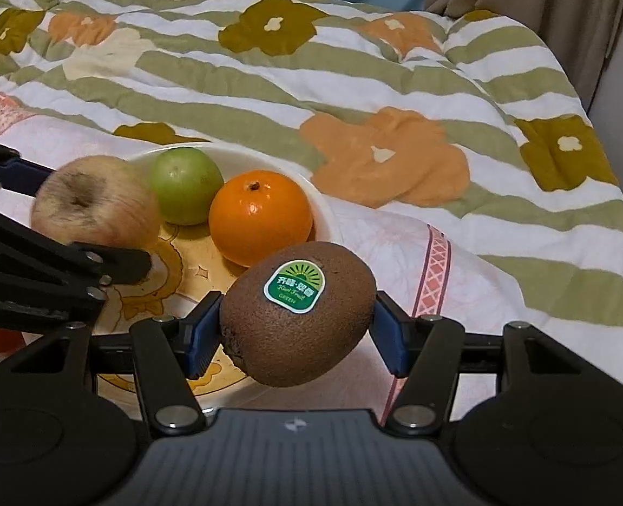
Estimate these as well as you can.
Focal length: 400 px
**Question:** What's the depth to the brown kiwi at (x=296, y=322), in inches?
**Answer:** around 4.7 in

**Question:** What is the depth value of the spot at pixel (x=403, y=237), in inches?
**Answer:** around 11.3 in

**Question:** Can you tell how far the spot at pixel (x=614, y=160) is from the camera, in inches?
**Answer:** around 35.1 in

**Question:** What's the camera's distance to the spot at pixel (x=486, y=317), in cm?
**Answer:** around 23.7 cm

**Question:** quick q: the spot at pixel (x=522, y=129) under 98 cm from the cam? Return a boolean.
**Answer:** true

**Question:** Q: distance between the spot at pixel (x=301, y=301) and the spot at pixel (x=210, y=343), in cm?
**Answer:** around 3.1 cm

